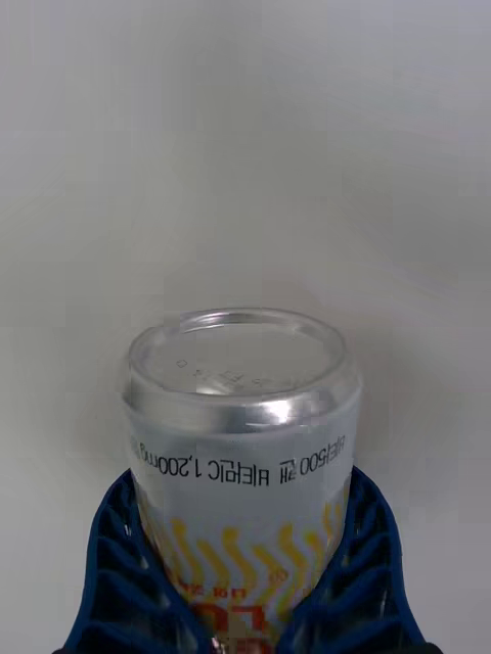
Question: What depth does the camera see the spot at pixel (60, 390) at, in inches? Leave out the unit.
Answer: 5.9

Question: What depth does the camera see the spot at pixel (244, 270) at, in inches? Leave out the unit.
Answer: 4.7

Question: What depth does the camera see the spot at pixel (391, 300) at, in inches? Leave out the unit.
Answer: 4.4

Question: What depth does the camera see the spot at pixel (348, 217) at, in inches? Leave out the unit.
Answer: 4.3

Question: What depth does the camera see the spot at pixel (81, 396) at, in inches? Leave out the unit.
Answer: 5.8

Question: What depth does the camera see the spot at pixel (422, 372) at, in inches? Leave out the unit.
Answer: 4.6

